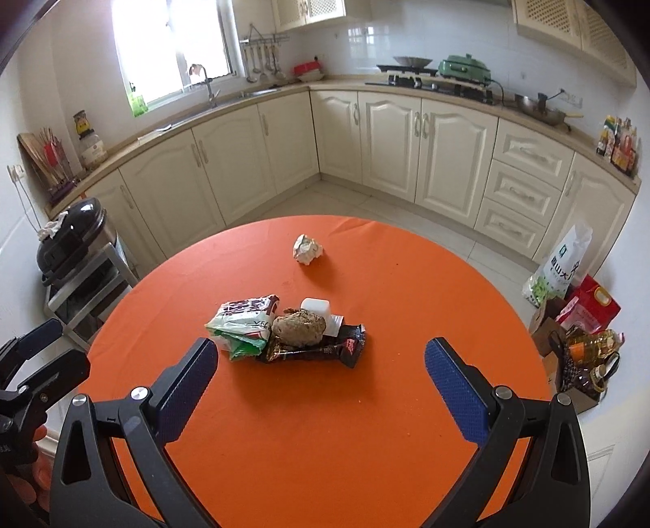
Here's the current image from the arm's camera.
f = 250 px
Input: Determine the physical width of the crumpled white paper ball near <307, 249>. Report lengths in inches.
Output: approx. 1.3 inches
Input: Distance between the green-and-white wrapper near <241, 321> and the small white block near <314, 307> please
Report lengths in inches.
Output: approx. 2.7 inches
Input: Report the depth value at the crumpled white paper ball near <307, 249>. Report lengths in inches.
Output: approx. 11.3 inches
Input: Depth of the dark wrapper near <325, 349> from the viewer in inches?
Output: approx. 8.1 inches
